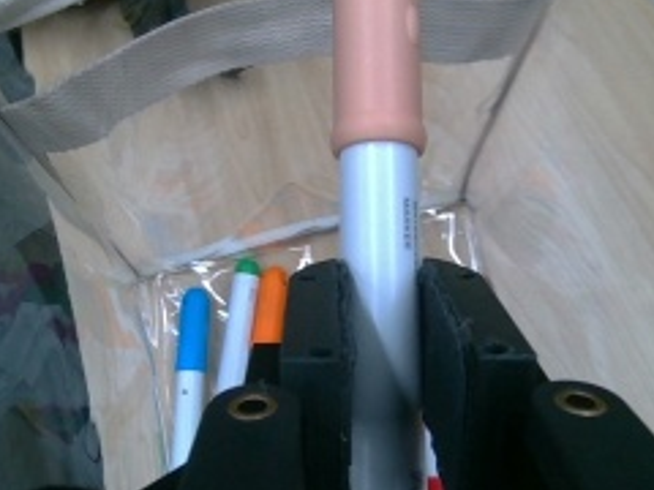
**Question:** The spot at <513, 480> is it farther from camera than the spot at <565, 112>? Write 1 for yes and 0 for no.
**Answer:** 0

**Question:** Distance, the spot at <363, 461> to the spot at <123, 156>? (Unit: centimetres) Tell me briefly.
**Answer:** Around 31.6 cm, point to point.

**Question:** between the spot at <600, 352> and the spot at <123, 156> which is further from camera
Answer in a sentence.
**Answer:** The spot at <123, 156> lies farther out.

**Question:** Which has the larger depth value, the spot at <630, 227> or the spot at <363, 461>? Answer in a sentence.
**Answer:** The spot at <630, 227> lies farther out.

